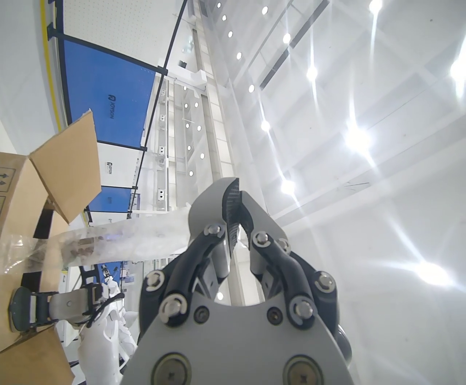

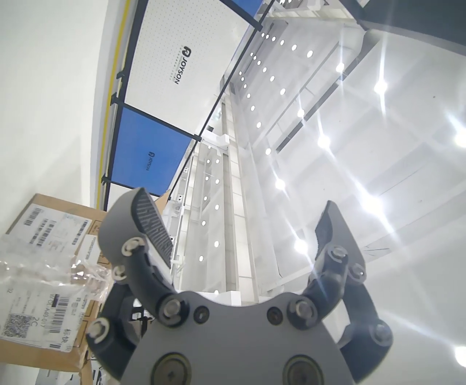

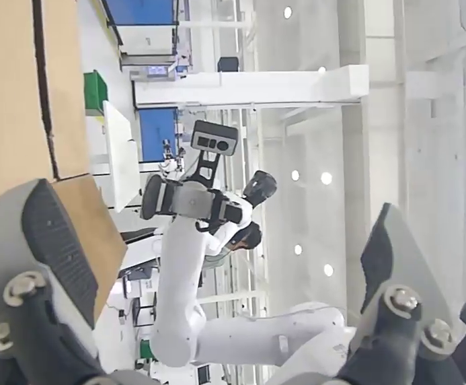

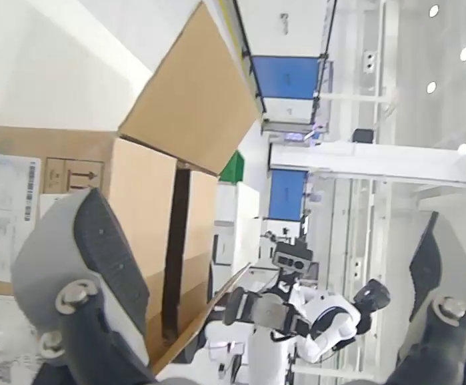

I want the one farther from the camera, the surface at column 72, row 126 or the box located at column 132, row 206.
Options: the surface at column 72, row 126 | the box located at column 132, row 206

the surface at column 72, row 126

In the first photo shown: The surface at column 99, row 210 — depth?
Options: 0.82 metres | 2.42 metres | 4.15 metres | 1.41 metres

4.15 metres

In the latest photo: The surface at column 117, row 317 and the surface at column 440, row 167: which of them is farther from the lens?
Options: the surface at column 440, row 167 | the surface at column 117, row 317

the surface at column 440, row 167

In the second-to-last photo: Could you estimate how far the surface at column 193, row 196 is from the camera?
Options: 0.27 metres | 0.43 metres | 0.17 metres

0.43 metres

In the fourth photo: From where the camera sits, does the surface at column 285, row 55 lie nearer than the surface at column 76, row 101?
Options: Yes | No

No

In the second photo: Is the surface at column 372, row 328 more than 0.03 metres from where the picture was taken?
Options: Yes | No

Yes

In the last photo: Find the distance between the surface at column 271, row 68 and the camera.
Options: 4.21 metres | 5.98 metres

4.21 metres

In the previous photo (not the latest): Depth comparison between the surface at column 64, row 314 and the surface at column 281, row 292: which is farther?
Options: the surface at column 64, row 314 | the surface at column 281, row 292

the surface at column 281, row 292

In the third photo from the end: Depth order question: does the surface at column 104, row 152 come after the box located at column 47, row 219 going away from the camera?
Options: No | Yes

Yes

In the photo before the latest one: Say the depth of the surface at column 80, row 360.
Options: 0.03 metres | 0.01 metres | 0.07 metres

0.07 metres

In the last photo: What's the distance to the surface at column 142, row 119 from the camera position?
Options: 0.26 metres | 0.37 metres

0.26 metres

